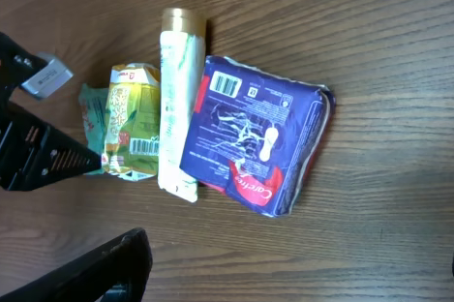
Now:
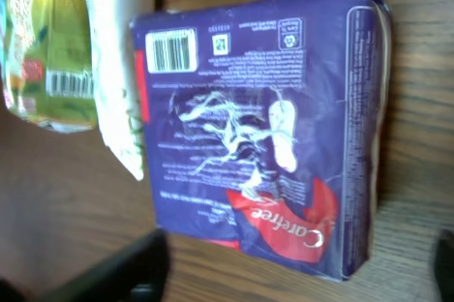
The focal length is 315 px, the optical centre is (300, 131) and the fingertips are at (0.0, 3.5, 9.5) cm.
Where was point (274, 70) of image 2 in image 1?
[274, 113]
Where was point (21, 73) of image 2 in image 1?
[117, 140]
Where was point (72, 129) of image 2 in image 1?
[142, 176]
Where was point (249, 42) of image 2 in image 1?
[267, 97]
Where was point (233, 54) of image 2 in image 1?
[257, 99]
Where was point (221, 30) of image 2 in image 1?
[255, 86]
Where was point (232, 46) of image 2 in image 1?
[257, 95]
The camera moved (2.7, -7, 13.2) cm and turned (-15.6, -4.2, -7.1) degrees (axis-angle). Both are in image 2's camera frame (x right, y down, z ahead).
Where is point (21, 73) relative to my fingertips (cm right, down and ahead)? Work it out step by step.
In image 1: (117, 140)
Lens distortion: small
With the camera's turn undone = (117, 140) rotated by (15.6, 4.2, 7.1) degrees = (146, 33)
Shift in x = 146 - 21 = 125 px
Pixels from centre = 146 - 300 = -154 px
Depth = (focal length * move right - pixels from centre * move ahead) / shift = (315 * 2.7 - (-154) * 13.2) / 125 = (850.5 - (-2032.8)) / 125 = 2883.3 / 125 = 23.1 cm
Right of the camera ~ -20.7 cm
Down from the camera ~ -4.3 cm
Offset = (right, down, depth) - fingertips = (-20.7, -4.3, 23.1) - (0.0, 3.5, 9.5) = (-20.7, -7.8, 13.6) cm
Would the fingertips close on that exact spot? no
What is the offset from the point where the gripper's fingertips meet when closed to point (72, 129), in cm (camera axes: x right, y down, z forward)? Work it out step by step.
In image 1: (142, 176)
Lens distortion: small
With the camera's turn undone = (142, 176) rotated by (15.6, 4.2, 7.1) degrees = (170, 72)
Shift in x = 170 - 72 = 98 px
Pixels from centre = 170 - 300 = -130 px
Depth = (focal length * move right - pixels from centre * move ahead) / shift = (315 * 2.7 - (-130) * 13.2) / 98 = (850.5 - (-1716)) / 98 = 2566.5 / 98 = 26.2 cm
Right of the camera ~ -19.2 cm
Down from the camera ~ -0.2 cm
Offset = (right, down, depth) - fingertips = (-19.2, -0.2, 26.2) - (0.0, 3.5, 9.5) = (-19.2, -3.7, 16.7) cm
Would the fingertips close on that exact spot? no
